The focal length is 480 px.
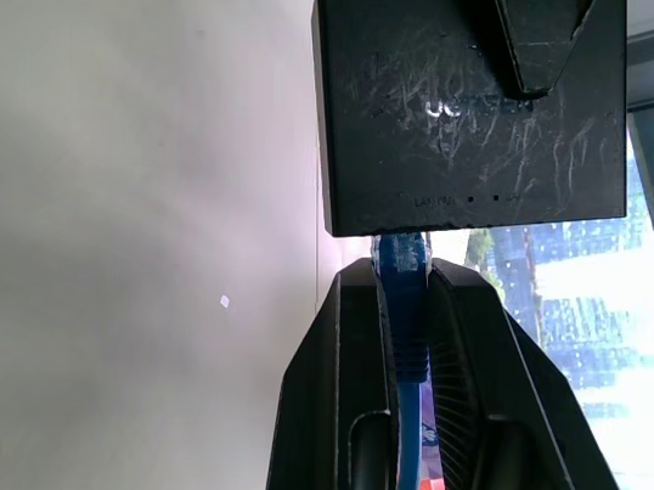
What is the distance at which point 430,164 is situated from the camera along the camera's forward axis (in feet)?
0.262

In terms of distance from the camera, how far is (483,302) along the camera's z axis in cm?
7.5

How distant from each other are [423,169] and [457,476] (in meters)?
0.047

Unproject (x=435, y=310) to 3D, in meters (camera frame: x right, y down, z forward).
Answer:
(0.018, 0.011, 0.080)

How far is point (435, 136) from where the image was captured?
0.080m

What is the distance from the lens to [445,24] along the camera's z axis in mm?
78

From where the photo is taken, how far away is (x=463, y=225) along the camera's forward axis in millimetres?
82

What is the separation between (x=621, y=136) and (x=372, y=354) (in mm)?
59

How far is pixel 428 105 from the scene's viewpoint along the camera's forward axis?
80mm

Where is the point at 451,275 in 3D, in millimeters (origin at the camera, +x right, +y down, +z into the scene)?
(21, 5, 82)

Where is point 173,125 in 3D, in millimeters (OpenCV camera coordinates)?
(-59, -46, 182)

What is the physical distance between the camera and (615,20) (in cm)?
7.8

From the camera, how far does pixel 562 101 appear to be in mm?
78

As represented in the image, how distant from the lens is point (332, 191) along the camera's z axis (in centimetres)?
7.8

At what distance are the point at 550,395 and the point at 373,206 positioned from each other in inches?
1.47
